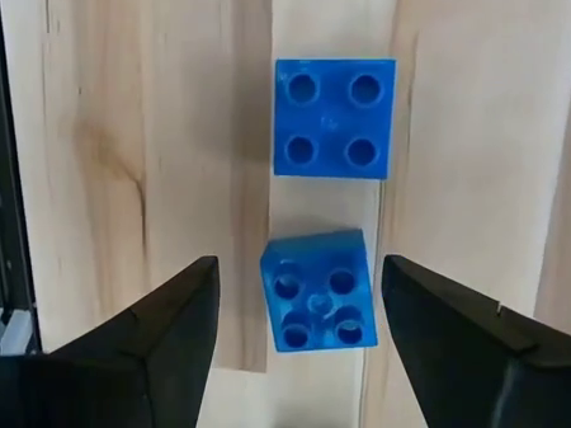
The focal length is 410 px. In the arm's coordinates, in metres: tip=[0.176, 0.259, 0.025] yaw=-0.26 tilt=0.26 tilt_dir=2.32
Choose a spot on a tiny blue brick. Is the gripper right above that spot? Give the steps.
Tiny blue brick: at (314, 264)
Going straight down, the gripper lands at: (312, 258)
Error right in the image ≈ 0.001 m
Error up in the image ≈ -0.002 m
Image right, in the arm's axes = (cos(yaw), sin(yaw)) = (cos(-0.26), sin(-0.26)) = (0.966, -0.257)
Image up, in the arm's axes = (-sin(yaw), cos(yaw)) = (0.257, 0.966)
Move = error right × image right + error up × image up = 0.001 × (0.966, -0.257) + (-0.002) × (0.257, 0.966) = (0.000, -0.002) m
New position = tip + move = (0.176, 0.259) + (0.000, -0.002) = (0.176, 0.257) m
Length of the move = √(0.000² + (-0.002)²) = 0.002 m
Lined up (within 0.02 m)? 0.002 < 0.02, so yes
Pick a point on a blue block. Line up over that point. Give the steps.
Blue block: at (333, 107)
Going straight down, the gripper lands at: (312, 258)
Error right in the image ≈ 0.004 m
Error up in the image ≈ 0.043 m
Image right, in the arm's axes = (cos(yaw), sin(yaw)) = (cos(-0.26), sin(-0.26)) = (0.966, -0.257)
Image up, in the arm's axes = (-sin(yaw), cos(yaw)) = (0.257, 0.966)
Move = error right × image right + error up × image up = 0.004 × (0.966, -0.257) + 0.043 × (0.257, 0.966) = (0.015, 0.041) m
New position = tip + move = (0.176, 0.259) + (0.015, 0.041) = (0.191, 0.300) m
Length of the move = √(0.015² + 0.041²) = 0.044 m
Already lined up (within 0.02 m)? 0.044 ≥ 0.02, so no
